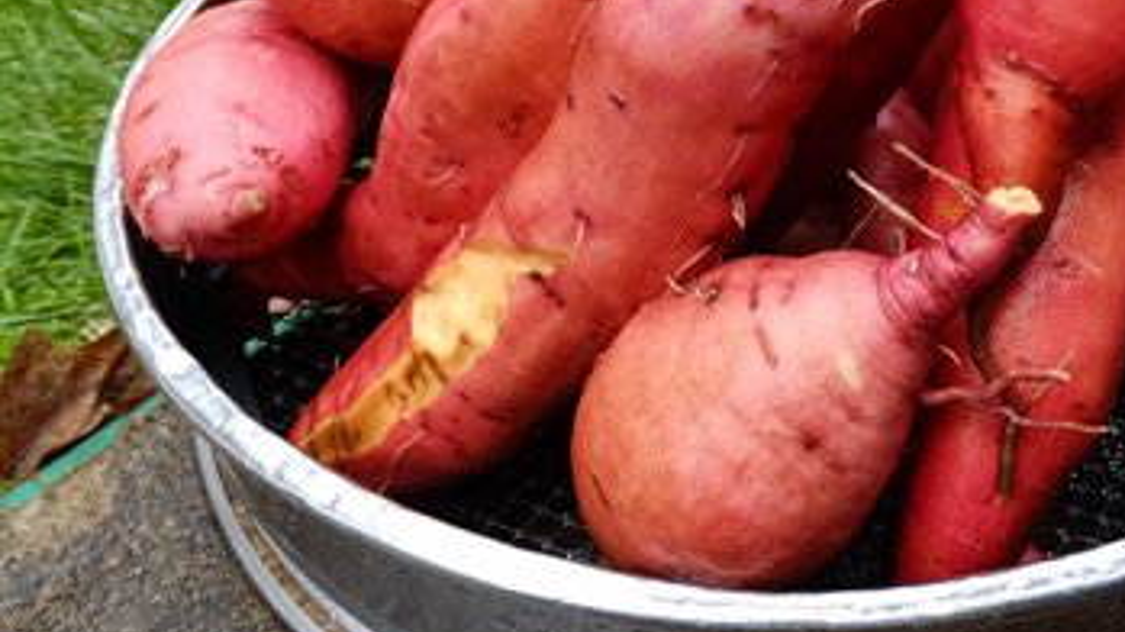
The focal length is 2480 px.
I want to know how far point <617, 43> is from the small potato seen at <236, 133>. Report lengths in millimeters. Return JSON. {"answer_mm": 109}
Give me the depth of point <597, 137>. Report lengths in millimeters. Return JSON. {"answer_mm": 520}
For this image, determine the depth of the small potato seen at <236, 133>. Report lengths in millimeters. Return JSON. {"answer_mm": 565}
